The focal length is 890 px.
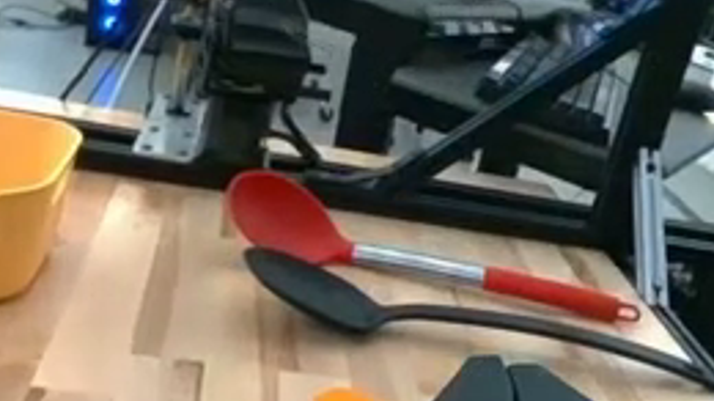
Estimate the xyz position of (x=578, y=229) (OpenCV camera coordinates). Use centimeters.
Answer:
(17.5, 2.3, 69.0)

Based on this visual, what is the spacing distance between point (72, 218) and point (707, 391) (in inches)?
15.04

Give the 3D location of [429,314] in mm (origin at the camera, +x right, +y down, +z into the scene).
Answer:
(41, 63, 490)

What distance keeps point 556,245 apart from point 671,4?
0.20m

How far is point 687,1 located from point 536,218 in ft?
0.66

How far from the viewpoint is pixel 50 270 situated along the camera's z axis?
47.3cm

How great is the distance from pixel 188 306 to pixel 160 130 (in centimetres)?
20.6

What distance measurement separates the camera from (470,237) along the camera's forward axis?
647 millimetres

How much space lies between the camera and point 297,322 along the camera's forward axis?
47.8 cm

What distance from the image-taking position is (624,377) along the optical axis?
49.8 centimetres

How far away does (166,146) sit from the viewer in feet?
2.04

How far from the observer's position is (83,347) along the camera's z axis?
1.391 ft

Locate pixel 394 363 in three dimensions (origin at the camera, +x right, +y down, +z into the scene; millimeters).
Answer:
(20, 86, 465)

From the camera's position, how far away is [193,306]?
472 mm

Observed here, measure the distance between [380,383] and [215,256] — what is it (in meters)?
0.13

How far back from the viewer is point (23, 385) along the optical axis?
39.1 cm

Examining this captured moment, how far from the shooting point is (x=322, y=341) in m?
0.47
